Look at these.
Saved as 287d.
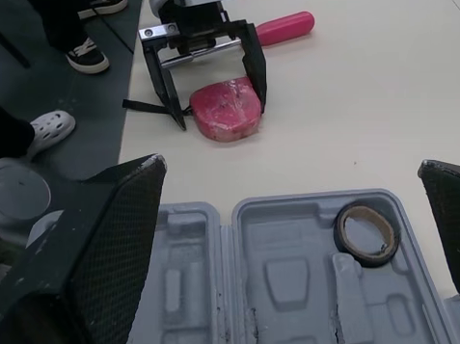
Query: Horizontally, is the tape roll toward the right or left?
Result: right
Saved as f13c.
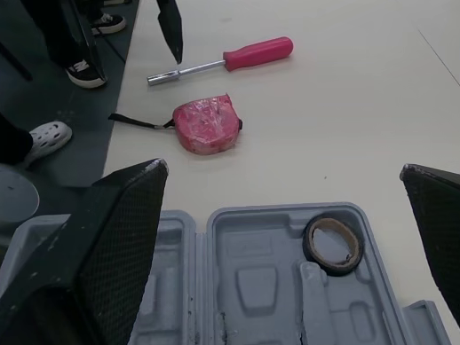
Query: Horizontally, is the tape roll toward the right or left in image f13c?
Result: right
